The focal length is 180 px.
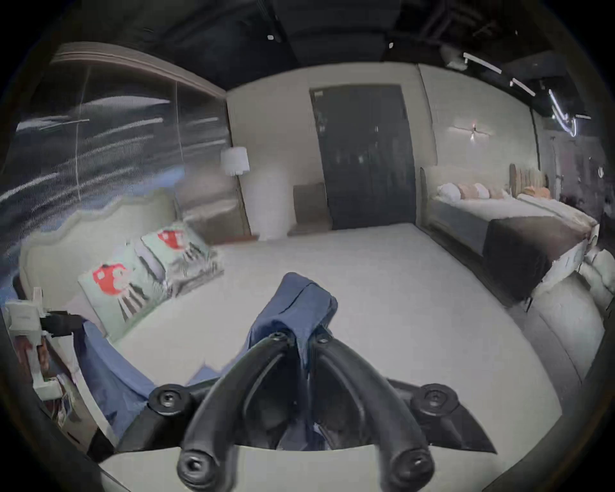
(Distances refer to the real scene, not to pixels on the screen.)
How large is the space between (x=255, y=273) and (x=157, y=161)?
150.9 centimetres

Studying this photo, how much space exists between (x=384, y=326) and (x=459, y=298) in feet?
0.989

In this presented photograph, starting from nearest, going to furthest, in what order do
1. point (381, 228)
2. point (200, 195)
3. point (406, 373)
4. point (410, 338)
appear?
point (406, 373), point (410, 338), point (381, 228), point (200, 195)

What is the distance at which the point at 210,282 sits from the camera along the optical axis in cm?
85.2

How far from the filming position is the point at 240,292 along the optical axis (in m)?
0.737

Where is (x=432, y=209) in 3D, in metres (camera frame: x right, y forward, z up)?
(1.851, 2.255, 0.548)

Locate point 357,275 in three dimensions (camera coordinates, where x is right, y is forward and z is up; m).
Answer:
(0.203, 0.720, -0.117)

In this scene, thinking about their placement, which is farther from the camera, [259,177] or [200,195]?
[259,177]

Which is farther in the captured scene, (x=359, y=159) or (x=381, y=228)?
(x=359, y=159)

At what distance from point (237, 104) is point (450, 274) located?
3.466m

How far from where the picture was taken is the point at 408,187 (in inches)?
98.31

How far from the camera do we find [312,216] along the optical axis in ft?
6.664

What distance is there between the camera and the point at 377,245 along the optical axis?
3.167ft

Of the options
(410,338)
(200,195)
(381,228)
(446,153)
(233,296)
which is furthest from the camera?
(446,153)

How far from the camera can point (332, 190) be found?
8.805ft

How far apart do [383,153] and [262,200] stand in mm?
2044

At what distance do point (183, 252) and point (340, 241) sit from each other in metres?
1.004

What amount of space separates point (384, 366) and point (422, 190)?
2.899 meters

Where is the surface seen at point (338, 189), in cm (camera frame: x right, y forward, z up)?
(46.7, 266.6, 87.7)

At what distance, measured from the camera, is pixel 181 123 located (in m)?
1.434

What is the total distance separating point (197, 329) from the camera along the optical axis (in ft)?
1.739

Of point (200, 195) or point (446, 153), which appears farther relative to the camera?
point (446, 153)

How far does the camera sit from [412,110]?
6.532 ft
